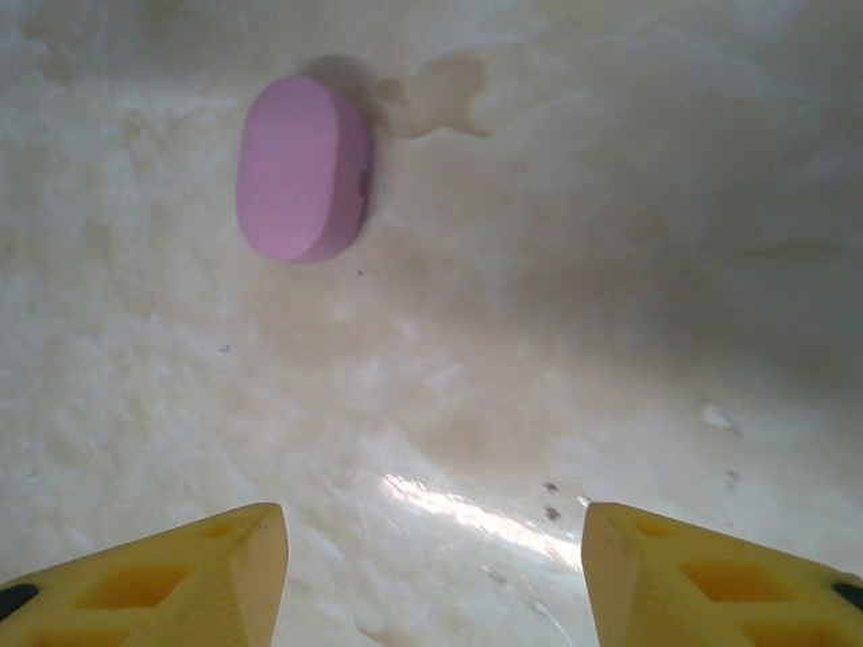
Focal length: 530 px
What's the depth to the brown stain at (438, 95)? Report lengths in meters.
Approximately 0.172 m.
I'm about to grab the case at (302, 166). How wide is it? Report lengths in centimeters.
Approximately 4.3 cm.
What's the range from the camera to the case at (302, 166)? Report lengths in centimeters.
Approximately 16.7 cm.
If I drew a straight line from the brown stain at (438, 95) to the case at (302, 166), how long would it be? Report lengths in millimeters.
Approximately 50 mm.
